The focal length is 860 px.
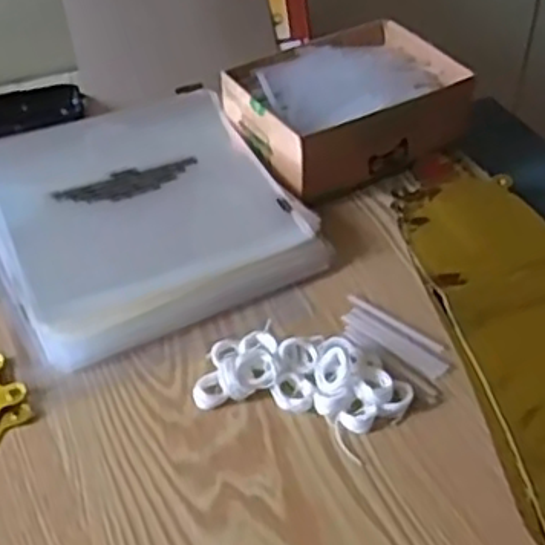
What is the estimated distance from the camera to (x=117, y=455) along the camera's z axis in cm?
54.5

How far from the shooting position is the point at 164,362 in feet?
1.952

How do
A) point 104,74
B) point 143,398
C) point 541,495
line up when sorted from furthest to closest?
1. point 104,74
2. point 143,398
3. point 541,495

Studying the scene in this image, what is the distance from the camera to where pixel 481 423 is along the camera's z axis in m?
0.560

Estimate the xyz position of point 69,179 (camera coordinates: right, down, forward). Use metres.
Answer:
(-0.162, -0.075, 0.696)

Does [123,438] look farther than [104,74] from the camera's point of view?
No

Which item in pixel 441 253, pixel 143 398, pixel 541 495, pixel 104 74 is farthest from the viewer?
pixel 104 74

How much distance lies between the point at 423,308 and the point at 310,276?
0.283 feet

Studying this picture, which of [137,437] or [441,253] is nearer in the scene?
[137,437]

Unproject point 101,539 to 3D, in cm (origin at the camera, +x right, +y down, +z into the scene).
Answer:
(-9.4, 14.7, 50.3)

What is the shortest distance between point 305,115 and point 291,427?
26.3 centimetres

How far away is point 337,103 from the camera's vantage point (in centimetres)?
69.9

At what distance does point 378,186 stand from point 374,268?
0.107 m

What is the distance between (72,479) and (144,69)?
0.419 meters

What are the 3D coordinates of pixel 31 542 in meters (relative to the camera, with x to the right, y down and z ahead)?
(-0.132, 0.148, 0.503)

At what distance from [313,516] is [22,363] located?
222 millimetres

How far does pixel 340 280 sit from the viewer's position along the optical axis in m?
0.649

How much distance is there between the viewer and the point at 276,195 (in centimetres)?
67.4

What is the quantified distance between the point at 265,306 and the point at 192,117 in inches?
8.37

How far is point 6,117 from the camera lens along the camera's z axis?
2.555 feet

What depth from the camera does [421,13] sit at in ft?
3.641

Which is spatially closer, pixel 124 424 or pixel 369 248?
pixel 124 424

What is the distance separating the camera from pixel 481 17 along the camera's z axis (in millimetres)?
1103
